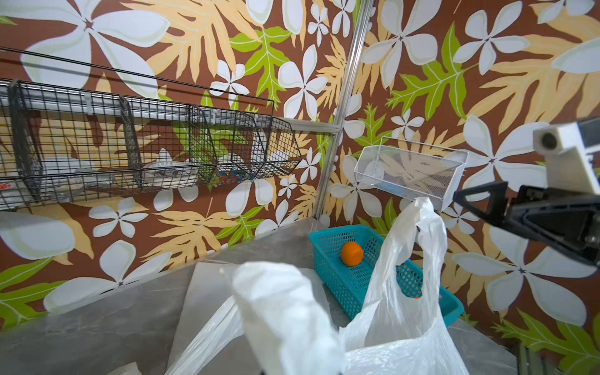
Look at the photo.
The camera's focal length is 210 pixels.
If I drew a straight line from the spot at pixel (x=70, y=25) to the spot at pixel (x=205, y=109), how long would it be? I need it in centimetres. Approximately 21.3 cm.
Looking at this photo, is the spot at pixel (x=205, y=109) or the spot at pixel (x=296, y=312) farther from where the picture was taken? I think the spot at pixel (x=205, y=109).
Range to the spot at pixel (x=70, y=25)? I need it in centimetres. Around 31.5 cm.
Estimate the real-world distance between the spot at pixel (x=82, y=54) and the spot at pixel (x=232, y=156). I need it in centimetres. Close to 32.8 cm.
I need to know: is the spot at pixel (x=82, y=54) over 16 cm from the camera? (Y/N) Y
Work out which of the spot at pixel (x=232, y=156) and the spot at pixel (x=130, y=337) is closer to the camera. The spot at pixel (x=130, y=337) sits closer.
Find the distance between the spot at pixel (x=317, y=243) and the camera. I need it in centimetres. I'd estimate 65.3 cm.
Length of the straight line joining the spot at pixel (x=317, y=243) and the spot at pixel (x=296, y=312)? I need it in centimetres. My estimate is 53.5 cm.
